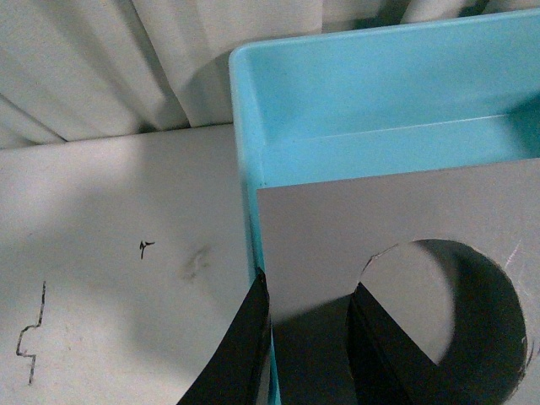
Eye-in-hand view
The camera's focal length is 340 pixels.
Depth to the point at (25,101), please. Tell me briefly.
Looks like 25.3 cm.
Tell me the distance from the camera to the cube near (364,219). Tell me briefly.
Its depth is about 9.4 cm.
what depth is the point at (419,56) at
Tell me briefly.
I'd say 22.8 cm.
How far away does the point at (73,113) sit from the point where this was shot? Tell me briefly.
27.5 cm, roughly.
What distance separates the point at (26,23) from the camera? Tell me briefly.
Estimated at 19.1 cm.
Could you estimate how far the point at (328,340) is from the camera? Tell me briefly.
Roughly 8.7 cm from the viewpoint.
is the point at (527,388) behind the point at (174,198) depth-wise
nope
